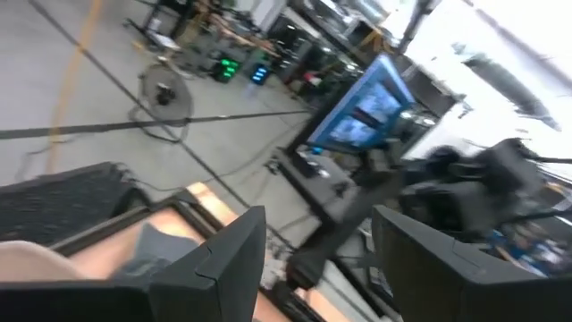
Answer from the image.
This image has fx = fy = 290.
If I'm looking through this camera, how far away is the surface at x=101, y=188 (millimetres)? 1006
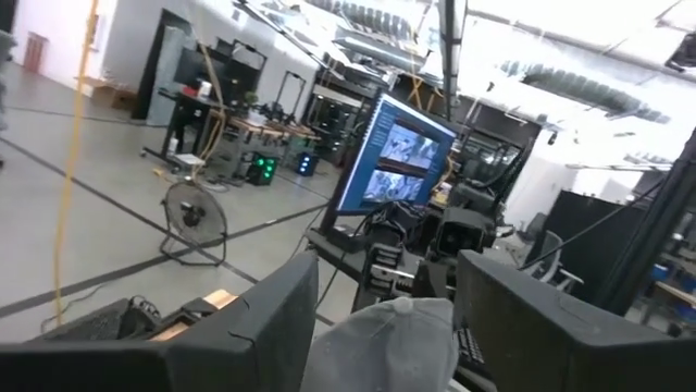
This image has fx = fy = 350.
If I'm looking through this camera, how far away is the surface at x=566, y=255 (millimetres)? 4569
